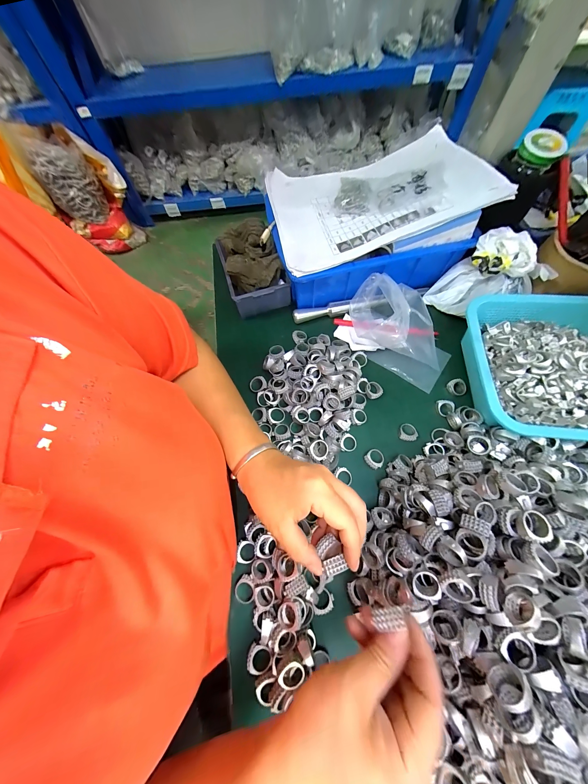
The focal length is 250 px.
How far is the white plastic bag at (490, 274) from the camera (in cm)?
37.5
